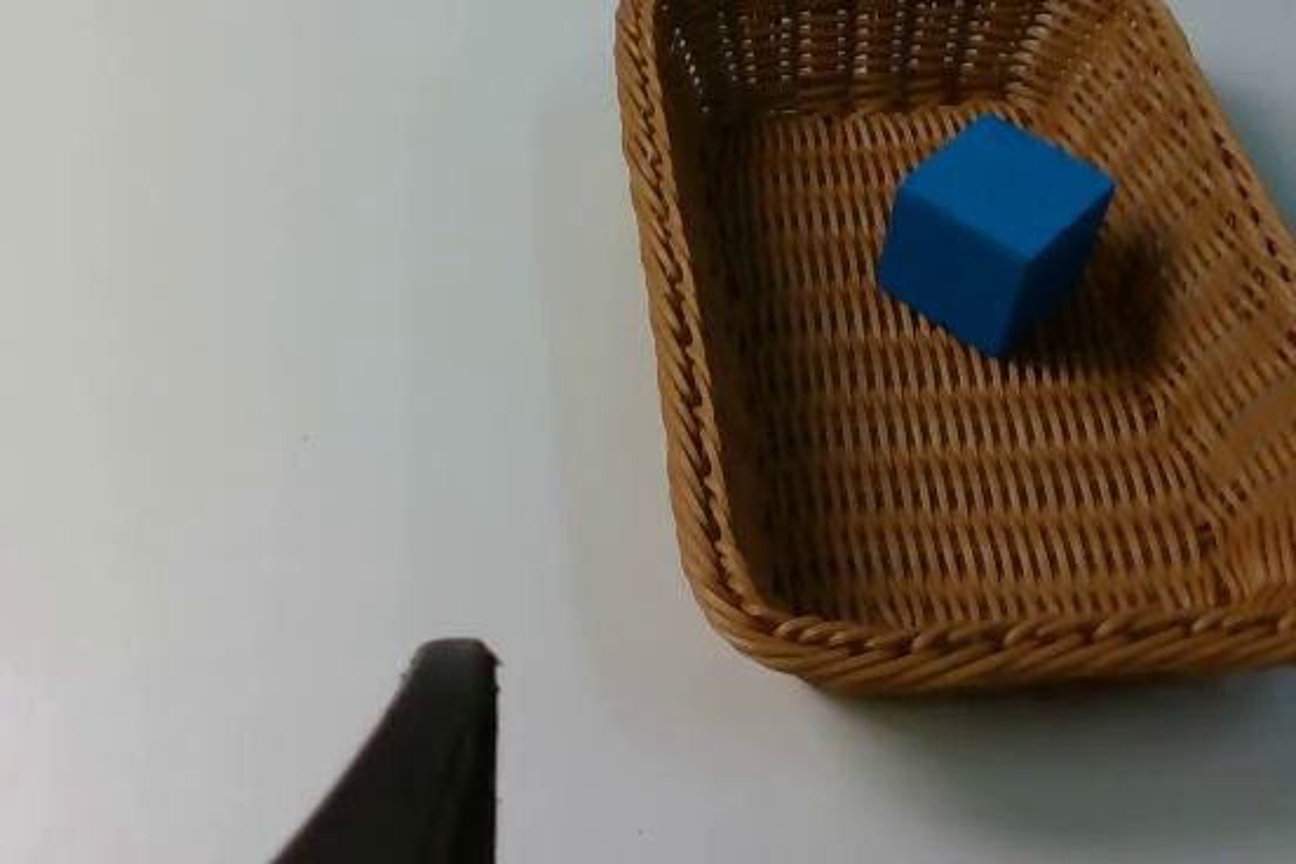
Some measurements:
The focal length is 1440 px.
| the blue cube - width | 7 centimetres |
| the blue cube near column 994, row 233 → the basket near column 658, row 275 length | 11 centimetres |
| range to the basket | 45 centimetres |
